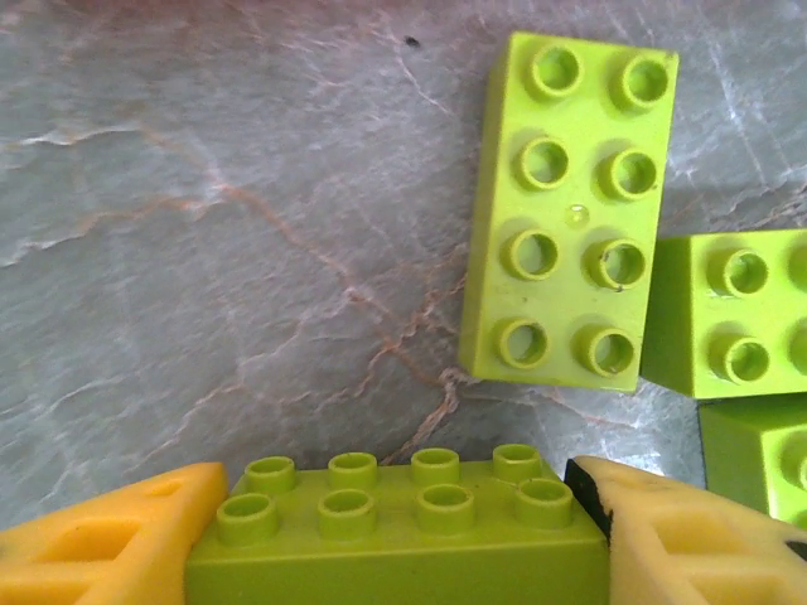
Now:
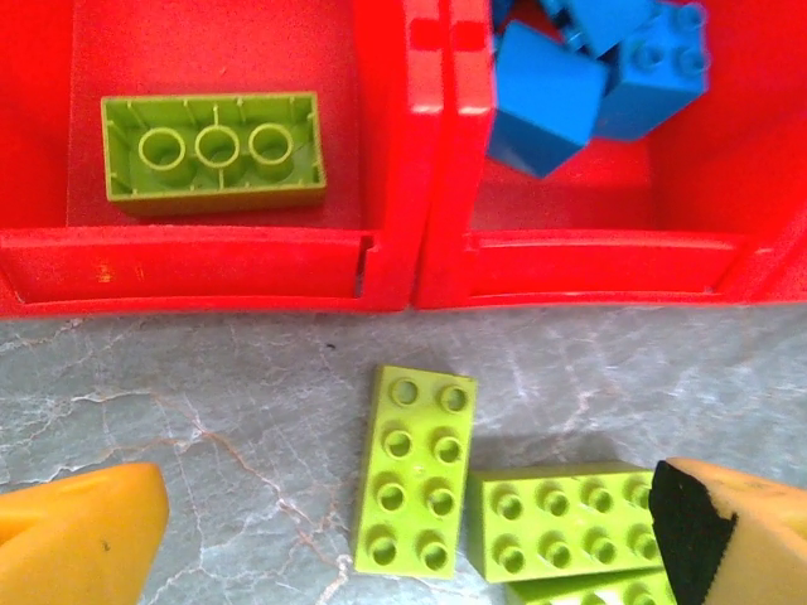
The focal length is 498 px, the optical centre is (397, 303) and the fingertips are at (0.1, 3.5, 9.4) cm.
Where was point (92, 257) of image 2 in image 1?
out of view
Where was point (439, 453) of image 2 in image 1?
[617, 177]
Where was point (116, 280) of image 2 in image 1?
out of view
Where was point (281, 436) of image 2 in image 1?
[343, 191]
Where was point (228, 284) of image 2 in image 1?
out of view
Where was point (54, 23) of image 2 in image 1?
out of view
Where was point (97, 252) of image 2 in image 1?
out of view
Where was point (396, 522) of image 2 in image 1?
[543, 299]
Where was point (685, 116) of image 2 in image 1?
out of view
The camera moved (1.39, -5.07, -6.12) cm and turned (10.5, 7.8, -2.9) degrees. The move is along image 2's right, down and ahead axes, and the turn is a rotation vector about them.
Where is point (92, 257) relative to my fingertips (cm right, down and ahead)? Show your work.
In image 1: out of view, so can't triangulate
Depth by eye ≈ 12.5 cm
Right of the camera = (x - centre x) * depth / focal length = (92 - 397) * 12.5 / 498 = -7.7 cm
Down from the camera = (y - centre y) * depth / focal length = (257 - 303) * 12.5 / 498 = -1.2 cm
Offset = (right, down, depth) - fingertips = (-7.7, -1.2, 12.5) - (0.1, 3.5, 9.4) = (-7.8, -4.7, 3.1) cm
Between the fingers? no
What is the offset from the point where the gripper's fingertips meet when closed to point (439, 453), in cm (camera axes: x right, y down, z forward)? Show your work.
In image 1: (617, 177)
Lens distortion: small
Without the rotation = (617, 177) rotated by (-10.5, -7.8, 2.9) degrees = (539, 283)
Disparity in y = 283 - 453 = -170 px
Pixels from centre = 283 - 303 = -20 px
Depth = (focal length * move down - pixels from centre * move ahead) / disparity = (498 * (-5.07) - (-20) * (-6.12)) / (-170) = (-2524.86 - 122.4) / (-170) = -2647.26 / (-170) = 15.6 cm
Right of the camera = (x - centre x) * depth / focal length = (439 - 397) * 15.6 / 498 = 1.3 cm
Down from the camera = (y - centre y) * depth / focal length = (453 - 303) * 15.6 / 498 = 4.7 cm
Offset = (right, down, depth) - fingertips = (1.3, 4.7, 15.6) - (0.1, 3.5, 9.4) = (1.2, 1.2, 6.2) cm
Between the fingers? no
